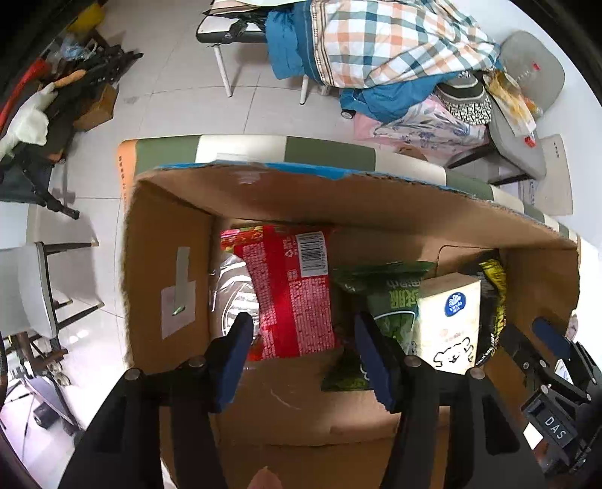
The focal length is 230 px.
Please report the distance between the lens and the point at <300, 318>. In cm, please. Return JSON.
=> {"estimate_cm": 14.8}
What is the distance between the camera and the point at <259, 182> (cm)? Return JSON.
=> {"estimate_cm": 8.5}
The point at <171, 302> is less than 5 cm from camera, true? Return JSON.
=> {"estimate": false}
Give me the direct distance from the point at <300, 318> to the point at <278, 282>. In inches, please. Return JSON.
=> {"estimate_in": 1.1}
